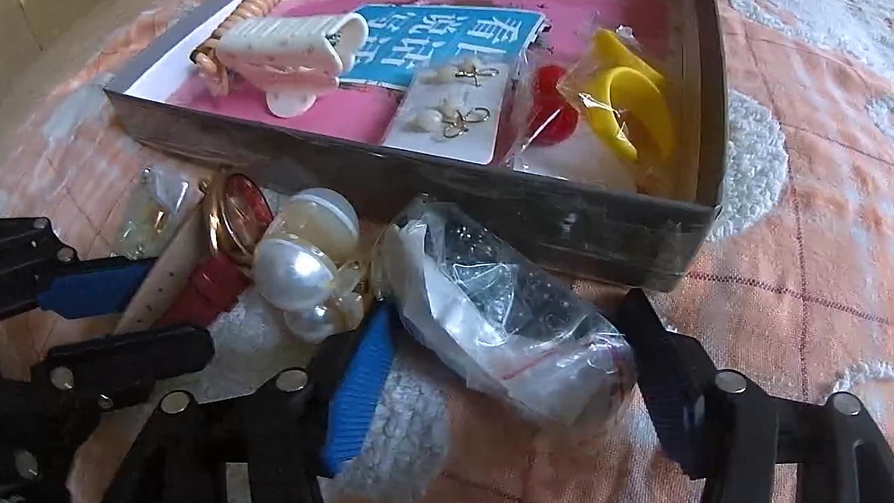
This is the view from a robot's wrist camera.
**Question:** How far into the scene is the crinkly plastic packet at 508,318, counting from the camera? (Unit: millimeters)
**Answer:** I'd say 96 mm.

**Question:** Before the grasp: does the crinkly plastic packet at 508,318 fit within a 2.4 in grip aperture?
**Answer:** Yep

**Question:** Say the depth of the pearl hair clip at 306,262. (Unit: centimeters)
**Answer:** It's about 9.5 cm away.

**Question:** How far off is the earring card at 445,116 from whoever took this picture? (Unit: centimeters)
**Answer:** Somewhere near 15.0 cm.

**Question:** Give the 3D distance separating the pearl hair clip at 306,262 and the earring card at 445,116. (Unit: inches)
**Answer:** I'd say 3.0 in.

